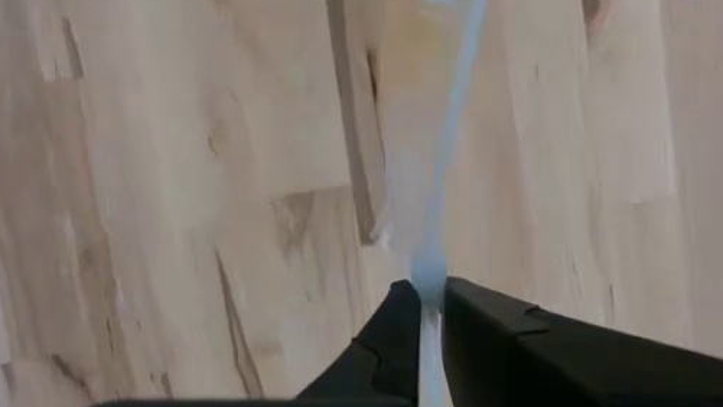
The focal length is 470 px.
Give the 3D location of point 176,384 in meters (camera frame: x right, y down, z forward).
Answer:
(-0.091, 0.089, 0.230)

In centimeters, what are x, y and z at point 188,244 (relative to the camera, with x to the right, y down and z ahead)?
(-8.3, 2.0, 22.8)

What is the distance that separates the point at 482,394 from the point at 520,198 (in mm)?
179

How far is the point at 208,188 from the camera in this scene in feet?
0.748

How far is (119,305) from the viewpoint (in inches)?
8.92

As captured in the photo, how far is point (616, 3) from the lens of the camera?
0.790 ft

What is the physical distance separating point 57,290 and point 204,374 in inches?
3.13

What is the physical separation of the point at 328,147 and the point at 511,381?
0.584 ft

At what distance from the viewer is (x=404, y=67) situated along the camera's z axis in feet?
0.765

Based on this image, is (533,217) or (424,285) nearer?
(424,285)

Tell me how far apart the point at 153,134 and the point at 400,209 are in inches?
4.86

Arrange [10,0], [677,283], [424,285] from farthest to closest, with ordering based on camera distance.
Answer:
1. [677,283]
2. [10,0]
3. [424,285]

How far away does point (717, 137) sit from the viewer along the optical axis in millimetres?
249

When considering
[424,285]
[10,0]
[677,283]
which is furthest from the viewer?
[677,283]

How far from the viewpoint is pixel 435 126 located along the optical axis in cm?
23.6

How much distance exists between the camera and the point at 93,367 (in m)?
0.227

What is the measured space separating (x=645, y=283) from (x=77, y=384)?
0.298m

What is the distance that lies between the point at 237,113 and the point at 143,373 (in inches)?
5.29

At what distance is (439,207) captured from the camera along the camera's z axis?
238 millimetres

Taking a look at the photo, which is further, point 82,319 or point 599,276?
point 599,276

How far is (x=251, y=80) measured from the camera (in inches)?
8.96

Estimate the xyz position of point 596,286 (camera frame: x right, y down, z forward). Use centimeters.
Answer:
(12.8, 4.5, 24.7)

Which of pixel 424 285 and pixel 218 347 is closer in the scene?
pixel 424 285
